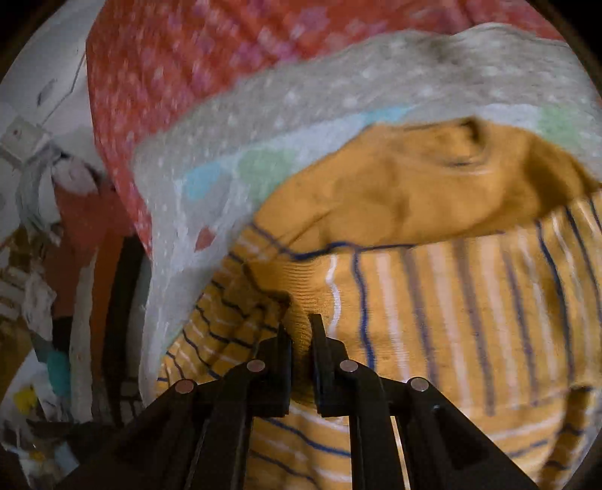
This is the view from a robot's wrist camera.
Between pixel [387, 296] and the mat at [263, 124], the one closer to the camera is pixel [387, 296].
From the viewpoint of this photo, the garment at [433, 287] is 0.14 meters away.
From where the picture was taken, pixel [282, 209] is about 0.24 meters away.
The range from the camera to pixel [457, 326] is 0.12 meters.
The distance between the lens and pixel [294, 123] is 0.26 meters.
